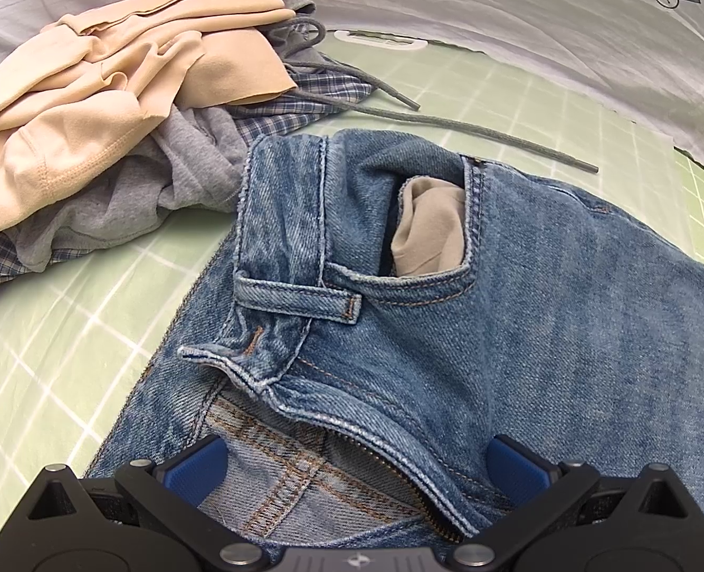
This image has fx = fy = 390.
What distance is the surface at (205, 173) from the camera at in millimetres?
184 mm.
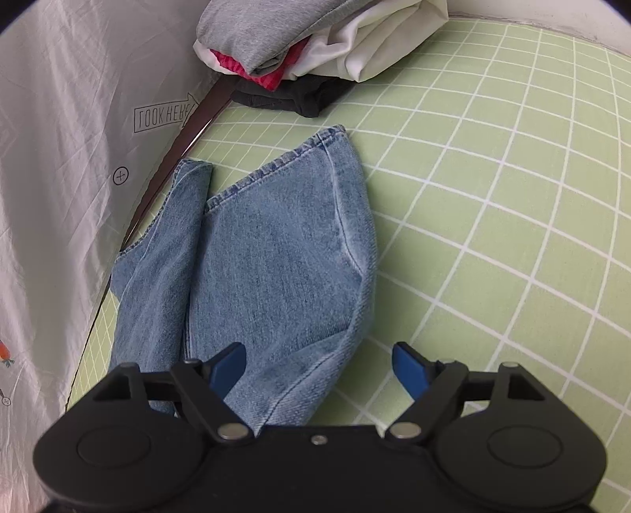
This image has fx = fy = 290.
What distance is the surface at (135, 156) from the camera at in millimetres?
361 mm.
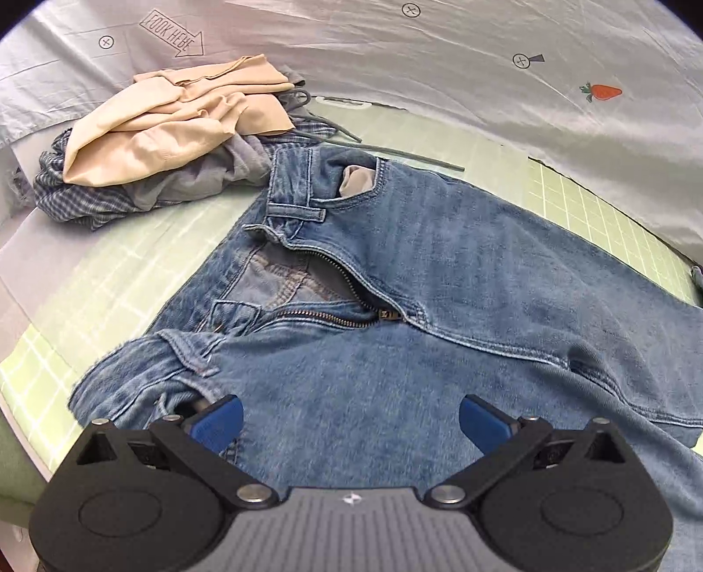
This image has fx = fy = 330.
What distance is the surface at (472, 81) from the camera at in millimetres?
411 mm.
